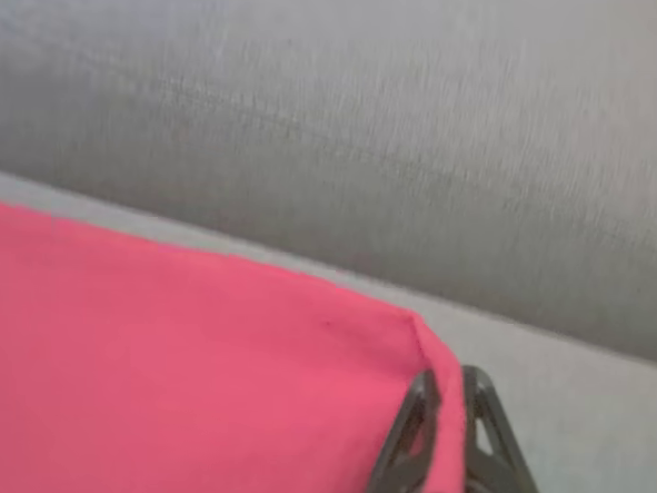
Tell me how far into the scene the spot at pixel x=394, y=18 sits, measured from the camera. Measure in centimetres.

35.3

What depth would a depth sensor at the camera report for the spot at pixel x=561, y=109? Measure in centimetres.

32.8

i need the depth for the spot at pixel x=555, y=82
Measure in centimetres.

33.9

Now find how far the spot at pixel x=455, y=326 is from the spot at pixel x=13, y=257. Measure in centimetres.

15.2

